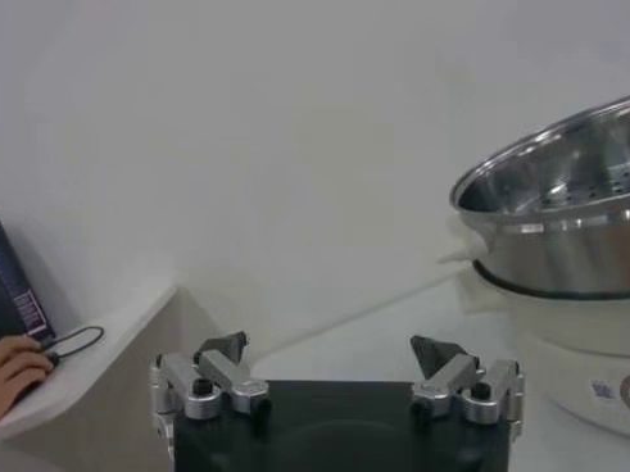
The surface at 146,250 lies at roughly 77.3 centimetres from the camera.
The camera is separated from the surface at 277,148 by 70.9 centimetres.
From the viewpoint of this photo, the surface at 620,48 is 62.7 centimetres away.
The estimated depth of the surface at 407,80 from the camera is 66.5 centimetres.
